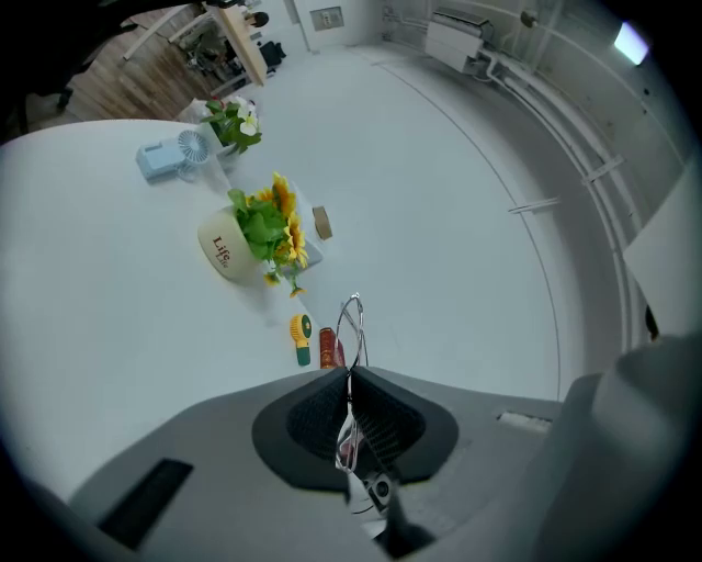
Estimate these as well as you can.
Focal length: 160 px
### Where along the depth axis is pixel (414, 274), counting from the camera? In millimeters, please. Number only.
824

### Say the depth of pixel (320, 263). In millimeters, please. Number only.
886

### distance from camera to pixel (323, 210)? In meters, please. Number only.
0.749

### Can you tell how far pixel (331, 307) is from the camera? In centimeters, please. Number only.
84.5

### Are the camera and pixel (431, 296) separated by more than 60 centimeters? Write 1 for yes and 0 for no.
1

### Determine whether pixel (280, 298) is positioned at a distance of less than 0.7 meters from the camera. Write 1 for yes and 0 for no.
1

